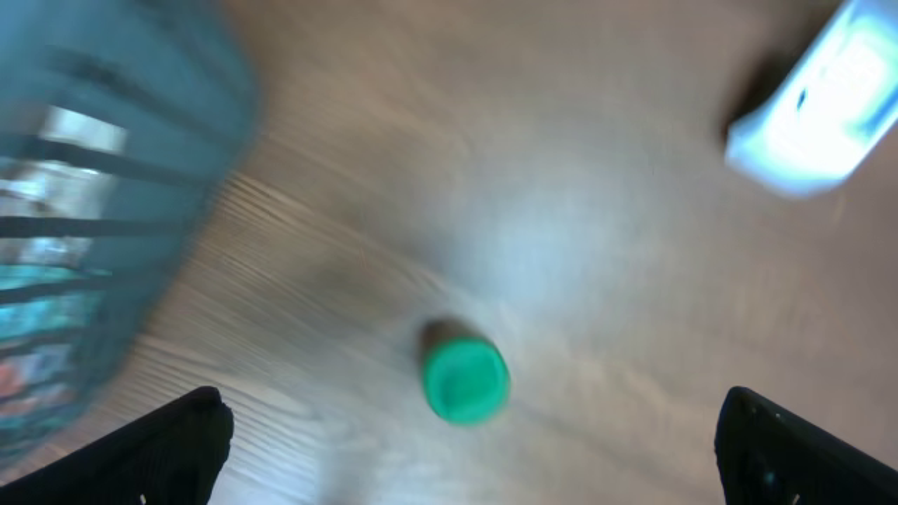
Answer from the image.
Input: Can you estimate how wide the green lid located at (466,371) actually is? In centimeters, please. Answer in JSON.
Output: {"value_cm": 6.4}
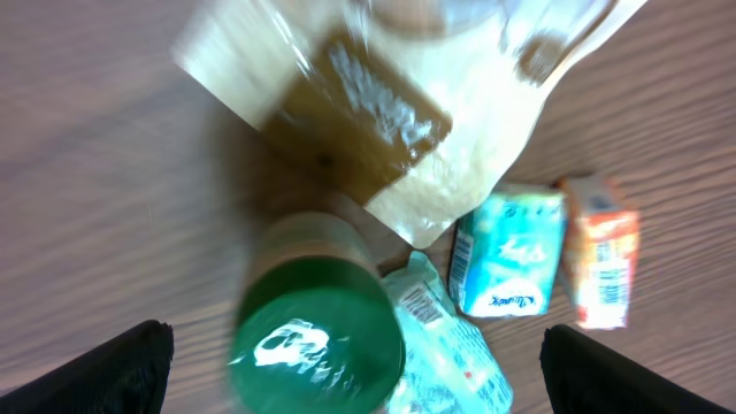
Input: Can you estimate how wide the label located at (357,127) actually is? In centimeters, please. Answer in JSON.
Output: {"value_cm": 6.7}
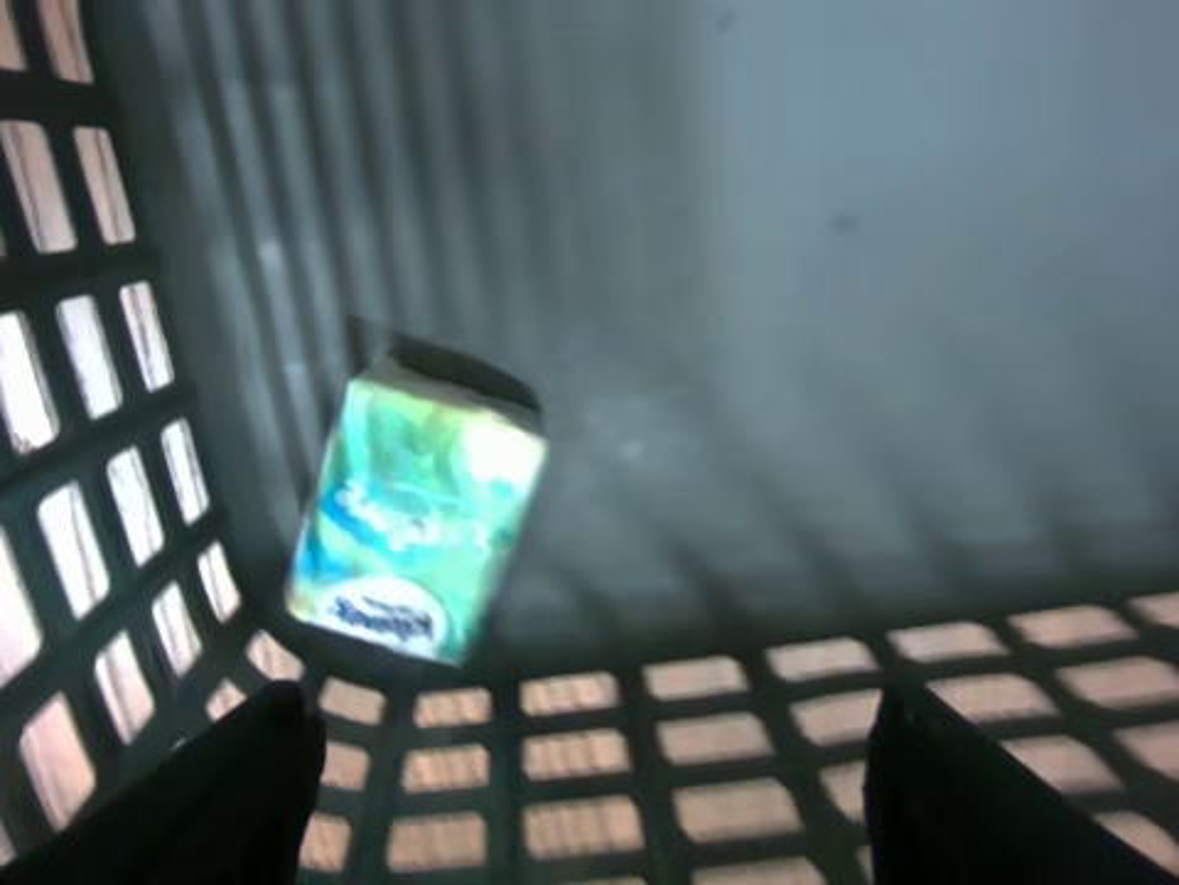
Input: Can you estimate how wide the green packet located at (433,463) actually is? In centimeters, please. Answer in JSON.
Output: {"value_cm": 5.3}
